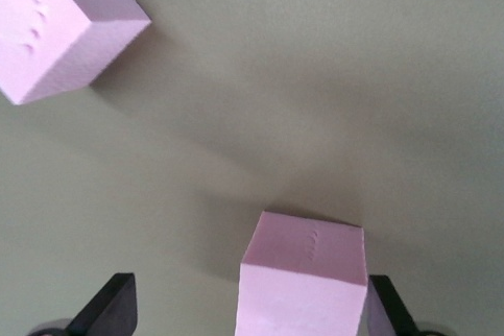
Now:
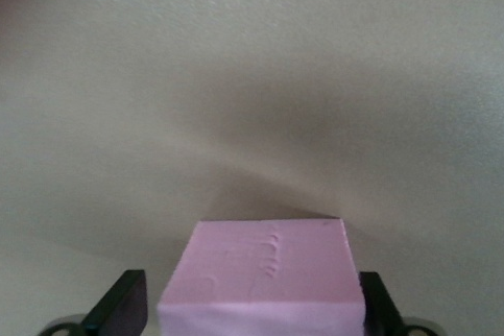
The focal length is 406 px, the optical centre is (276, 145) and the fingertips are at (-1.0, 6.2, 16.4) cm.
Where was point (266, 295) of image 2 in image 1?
[308, 270]
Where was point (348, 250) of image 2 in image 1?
[362, 251]
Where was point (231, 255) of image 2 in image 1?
[285, 239]
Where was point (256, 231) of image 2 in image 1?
[303, 225]
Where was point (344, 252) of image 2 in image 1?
[360, 251]
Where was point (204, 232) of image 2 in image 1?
[267, 219]
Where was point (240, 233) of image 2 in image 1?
[292, 225]
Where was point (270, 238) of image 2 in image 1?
[312, 233]
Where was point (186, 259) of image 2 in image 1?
[257, 239]
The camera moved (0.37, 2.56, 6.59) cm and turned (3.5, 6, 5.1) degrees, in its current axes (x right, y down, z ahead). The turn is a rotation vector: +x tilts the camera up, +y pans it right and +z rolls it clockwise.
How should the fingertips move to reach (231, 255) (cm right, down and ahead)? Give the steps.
In image 1: (285, 239)
Lens distortion: small
Without the rotation = (285, 239) rotated by (-3.5, -6, -5.1) degrees = (252, 266)
Parallax in x = 252 − 231 = 21 px
Pixels from centre = 252 − 276 = -24 px
Depth = (focal length × move right − pixels from centre × move ahead) / parallax = (406 × 0.37 − (-24) × 6.59) / 21 = (150.22 − (-158.16)) / 21 = 308.38 / 21 = 14.7 cm
Right of the camera = (x − centre x) × depth / focal length = (231 − 276) × 14.7 / 406 = -1.6 cm
Down from the camera = (y − centre y) × depth / focal length = (255 − 145) × 14.7 / 406 = 4.0 cm
From the fingertips = (right, down, depth) − fingertips = (-1.6, 4.0, 14.7) − (-1.0, 6.2, 16.4) = (-0.6, -2.2, -1.7) cm
Between the fingers? no
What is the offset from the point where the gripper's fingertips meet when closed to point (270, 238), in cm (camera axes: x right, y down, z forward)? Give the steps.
In image 1: (312, 233)
Lens distortion: small
Without the rotation = (312, 233) rotated by (-3.5, -6, -5.1) degrees = (279, 257)
Parallax in y = 257 − 238 = 19 px
Pixels from centre = 257 − 145 = 112 px
Depth = (focal length × move down − pixels from centre × move ahead) / parallax = (406 × 2.56 − 112 × 6.59) / 19 = (1039.36 − 738.08) / 19 = 301.28 / 19 = 15.9 cm
Right of the camera = (x − centre x) × depth / focal length = (270 − 276) × 15.9 / 406 = -0.2 cm
Down from the camera = (y − centre y) × depth / focal length = (238 − 145) × 15.9 / 406 = 3.6 cm
From the fingertips = (right, down, depth) − fingertips = (-0.2, 3.6, 15.9) − (-1.0, 6.2, 16.4) = (0.8, -2.6, -0.5) cm
Between the fingers? no
